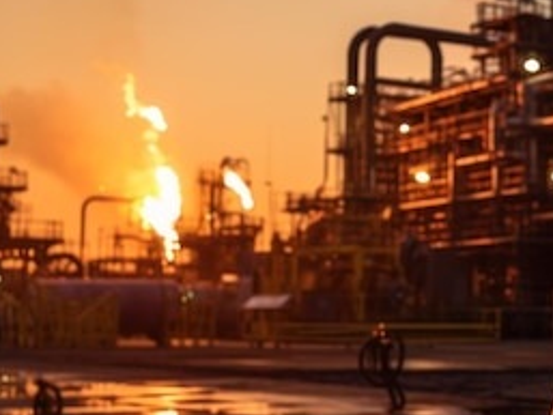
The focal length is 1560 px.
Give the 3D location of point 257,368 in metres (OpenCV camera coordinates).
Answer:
(-0.39, 3.28, 31.83)

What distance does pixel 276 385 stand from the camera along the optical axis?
25658 millimetres

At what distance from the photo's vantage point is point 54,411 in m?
18.5

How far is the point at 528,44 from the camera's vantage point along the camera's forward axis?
207 feet

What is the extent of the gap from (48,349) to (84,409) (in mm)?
25967

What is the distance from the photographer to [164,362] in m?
35.1

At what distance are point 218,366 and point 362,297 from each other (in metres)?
22.7

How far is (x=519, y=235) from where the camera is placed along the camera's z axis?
60060mm

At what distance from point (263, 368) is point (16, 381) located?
624 centimetres

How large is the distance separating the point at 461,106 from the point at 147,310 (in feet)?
76.2

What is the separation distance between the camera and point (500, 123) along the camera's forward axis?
60.3 meters

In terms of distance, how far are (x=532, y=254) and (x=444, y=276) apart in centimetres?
356

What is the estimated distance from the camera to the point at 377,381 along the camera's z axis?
86.6ft

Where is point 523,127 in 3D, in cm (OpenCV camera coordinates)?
(944, -305, 5918)

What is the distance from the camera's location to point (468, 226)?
65.7 metres

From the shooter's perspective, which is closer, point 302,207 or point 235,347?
point 235,347

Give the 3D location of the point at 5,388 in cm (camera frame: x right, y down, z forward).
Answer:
(-427, 286, 2509)

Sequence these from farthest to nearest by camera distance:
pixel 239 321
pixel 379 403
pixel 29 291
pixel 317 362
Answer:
1. pixel 239 321
2. pixel 29 291
3. pixel 317 362
4. pixel 379 403

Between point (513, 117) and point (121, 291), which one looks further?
point (513, 117)

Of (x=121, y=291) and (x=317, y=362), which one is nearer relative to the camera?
(x=317, y=362)

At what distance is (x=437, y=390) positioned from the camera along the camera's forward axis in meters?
24.6

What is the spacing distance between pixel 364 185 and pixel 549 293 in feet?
46.6

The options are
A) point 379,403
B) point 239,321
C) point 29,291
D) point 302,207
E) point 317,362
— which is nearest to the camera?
point 379,403
